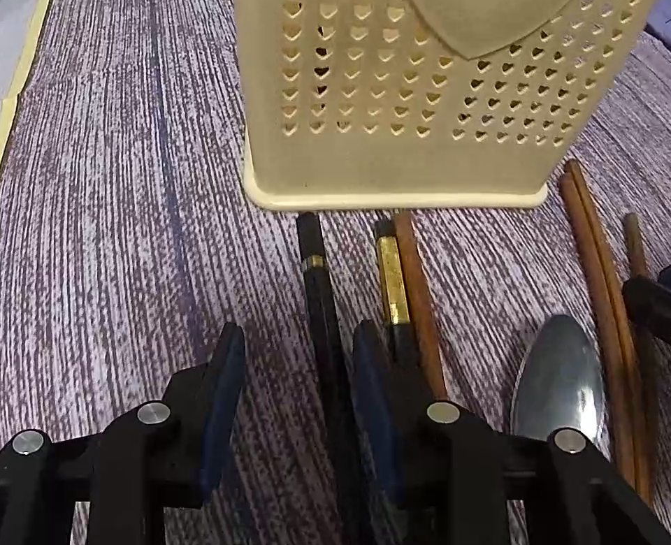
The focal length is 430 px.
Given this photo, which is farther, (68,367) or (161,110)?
(161,110)

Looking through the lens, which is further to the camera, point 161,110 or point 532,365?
point 161,110

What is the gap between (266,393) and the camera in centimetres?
12.5

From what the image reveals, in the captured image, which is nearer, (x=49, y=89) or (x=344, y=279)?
(x=344, y=279)

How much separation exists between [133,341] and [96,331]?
1.4 centimetres

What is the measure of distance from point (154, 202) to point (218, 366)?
87 mm

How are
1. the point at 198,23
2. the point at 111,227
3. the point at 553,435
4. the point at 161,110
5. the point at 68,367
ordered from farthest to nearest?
the point at 198,23, the point at 161,110, the point at 111,227, the point at 68,367, the point at 553,435

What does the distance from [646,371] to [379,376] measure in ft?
0.401

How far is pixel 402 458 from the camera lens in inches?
2.83

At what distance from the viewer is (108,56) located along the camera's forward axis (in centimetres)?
20.6

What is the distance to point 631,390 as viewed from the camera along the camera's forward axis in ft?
0.416

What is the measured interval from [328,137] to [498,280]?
81 mm

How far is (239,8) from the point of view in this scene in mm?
93

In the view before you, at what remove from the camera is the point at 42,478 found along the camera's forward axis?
5.6 cm

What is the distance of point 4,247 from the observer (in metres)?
0.135

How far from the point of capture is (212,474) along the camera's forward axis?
75 millimetres

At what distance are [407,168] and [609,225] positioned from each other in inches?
4.36

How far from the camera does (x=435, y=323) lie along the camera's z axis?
14.2cm

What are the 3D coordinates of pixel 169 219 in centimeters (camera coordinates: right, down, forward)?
(-6.2, -1.9, 15.2)

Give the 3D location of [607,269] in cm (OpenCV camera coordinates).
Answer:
(11.4, 0.2, 15.5)

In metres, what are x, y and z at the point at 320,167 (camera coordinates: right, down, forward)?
(-0.005, -0.037, 0.147)

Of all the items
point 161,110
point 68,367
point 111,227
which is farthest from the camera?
point 161,110

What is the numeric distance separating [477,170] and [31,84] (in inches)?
9.67
